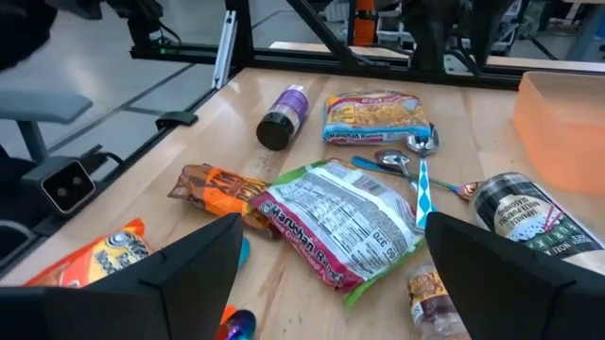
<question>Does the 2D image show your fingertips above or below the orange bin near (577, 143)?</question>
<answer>Below</answer>
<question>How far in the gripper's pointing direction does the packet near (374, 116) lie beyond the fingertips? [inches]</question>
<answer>Around 11.4 inches</answer>
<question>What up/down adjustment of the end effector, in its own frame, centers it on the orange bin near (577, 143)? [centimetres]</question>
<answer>2.2 centimetres down</answer>
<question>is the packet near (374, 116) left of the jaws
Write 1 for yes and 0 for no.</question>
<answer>0</answer>
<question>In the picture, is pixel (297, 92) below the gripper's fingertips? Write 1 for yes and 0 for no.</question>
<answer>0</answer>
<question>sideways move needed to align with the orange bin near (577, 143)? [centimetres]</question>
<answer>25.6 centimetres right</answer>
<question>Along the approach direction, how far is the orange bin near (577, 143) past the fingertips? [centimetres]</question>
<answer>Around 19.3 centimetres</answer>
